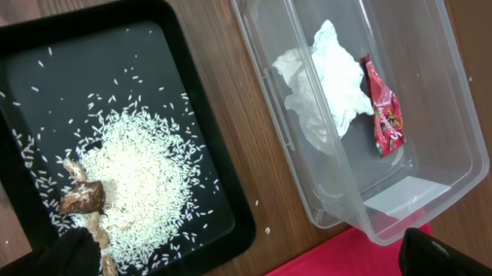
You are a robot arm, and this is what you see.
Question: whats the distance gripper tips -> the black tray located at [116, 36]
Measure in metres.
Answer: The gap is 0.294 m.

